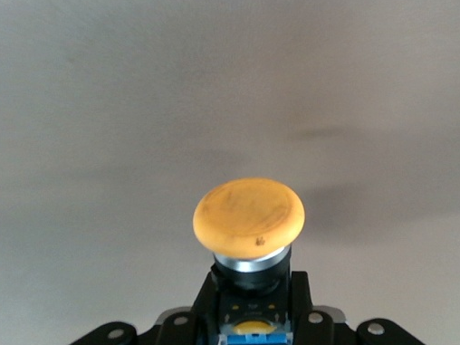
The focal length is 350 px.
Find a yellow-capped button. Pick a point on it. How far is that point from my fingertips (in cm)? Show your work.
Where the fingertips would meet: pixel (257, 291), depth ≈ 16.4 cm
Yellow-capped button: pixel (247, 217), depth ≈ 12.1 cm
Forward = object depth - fingertip depth = 12.1 - 16.4 = -4.3 cm
Right of the fingertips ≈ -0.1 cm
Down from the fingertips ≈ -4.2 cm
Straight-line distance = √(forward² + right² + down²) = √((-4.3)² + (-0.1)² + (-4.2)²) = 6.0 cm
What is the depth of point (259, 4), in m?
0.141
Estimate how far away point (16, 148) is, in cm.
19.2
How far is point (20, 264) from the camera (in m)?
0.251
